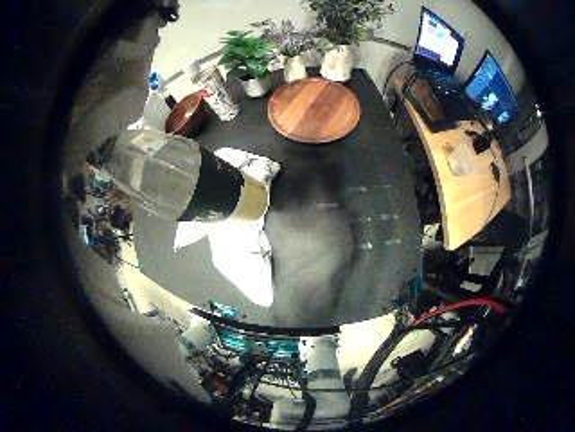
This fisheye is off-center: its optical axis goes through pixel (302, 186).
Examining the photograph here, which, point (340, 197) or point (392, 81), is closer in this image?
point (340, 197)

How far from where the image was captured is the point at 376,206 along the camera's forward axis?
302mm

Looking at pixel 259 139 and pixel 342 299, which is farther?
pixel 259 139

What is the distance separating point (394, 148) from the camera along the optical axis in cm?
34.0

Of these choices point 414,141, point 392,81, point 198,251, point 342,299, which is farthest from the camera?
point 414,141

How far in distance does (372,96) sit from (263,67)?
371 mm

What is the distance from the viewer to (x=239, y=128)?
1.239 feet

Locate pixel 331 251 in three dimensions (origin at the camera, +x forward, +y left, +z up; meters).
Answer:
(0.281, -0.055, -0.152)

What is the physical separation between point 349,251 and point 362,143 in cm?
27.9

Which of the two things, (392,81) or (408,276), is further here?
(392,81)

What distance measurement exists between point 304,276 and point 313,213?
14.8 cm

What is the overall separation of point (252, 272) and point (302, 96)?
472mm

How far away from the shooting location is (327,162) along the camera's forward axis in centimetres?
33.5

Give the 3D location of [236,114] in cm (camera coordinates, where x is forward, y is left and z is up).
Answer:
(38.8, 23.7, 23.1)

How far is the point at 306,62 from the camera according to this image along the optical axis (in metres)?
0.44

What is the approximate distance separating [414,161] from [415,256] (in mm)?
497

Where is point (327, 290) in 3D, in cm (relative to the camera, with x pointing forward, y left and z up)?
(25.6, -4.8, -24.7)

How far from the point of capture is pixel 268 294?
9.50 inches

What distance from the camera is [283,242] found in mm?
291

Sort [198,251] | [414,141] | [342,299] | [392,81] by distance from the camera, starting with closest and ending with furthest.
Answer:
[342,299]
[198,251]
[392,81]
[414,141]

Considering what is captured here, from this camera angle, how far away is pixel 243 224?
0.876ft

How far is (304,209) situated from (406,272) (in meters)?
0.32

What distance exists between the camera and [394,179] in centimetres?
31.7
